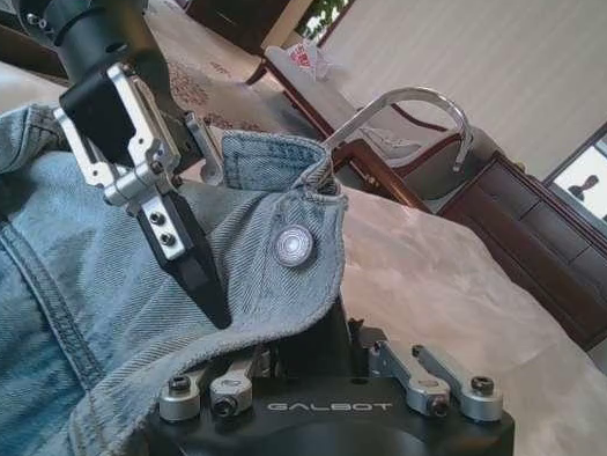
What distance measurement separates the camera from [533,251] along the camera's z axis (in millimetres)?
2664

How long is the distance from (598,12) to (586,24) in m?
0.09

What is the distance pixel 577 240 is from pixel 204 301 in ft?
9.29

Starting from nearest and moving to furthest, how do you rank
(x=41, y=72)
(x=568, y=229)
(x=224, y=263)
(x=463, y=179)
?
(x=224, y=263) → (x=41, y=72) → (x=568, y=229) → (x=463, y=179)

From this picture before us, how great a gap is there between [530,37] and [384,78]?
113.8cm

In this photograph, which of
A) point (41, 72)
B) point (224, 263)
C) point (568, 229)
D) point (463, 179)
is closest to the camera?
point (224, 263)

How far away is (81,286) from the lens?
0.22m

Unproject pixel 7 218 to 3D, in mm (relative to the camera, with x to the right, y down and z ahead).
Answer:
(-153, -5, 229)

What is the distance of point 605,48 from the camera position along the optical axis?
9.772 ft

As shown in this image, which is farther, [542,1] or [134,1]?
[542,1]

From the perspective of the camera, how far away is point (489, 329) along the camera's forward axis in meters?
0.78

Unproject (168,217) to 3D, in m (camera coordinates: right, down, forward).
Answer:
(-0.059, -0.005, 0.195)

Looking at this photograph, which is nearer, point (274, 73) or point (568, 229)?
point (568, 229)

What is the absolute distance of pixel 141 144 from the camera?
196 mm

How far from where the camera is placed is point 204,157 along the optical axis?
0.25 meters

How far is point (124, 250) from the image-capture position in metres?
0.22

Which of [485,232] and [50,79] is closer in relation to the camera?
[50,79]

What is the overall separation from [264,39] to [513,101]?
9.240 feet

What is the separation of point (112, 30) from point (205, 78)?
3187 mm

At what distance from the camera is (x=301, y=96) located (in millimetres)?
3473

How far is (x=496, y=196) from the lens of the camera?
9.230 feet

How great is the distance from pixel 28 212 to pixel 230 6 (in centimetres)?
481.8

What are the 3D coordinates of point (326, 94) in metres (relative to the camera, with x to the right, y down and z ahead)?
(0.179, -1.043, 3.544)
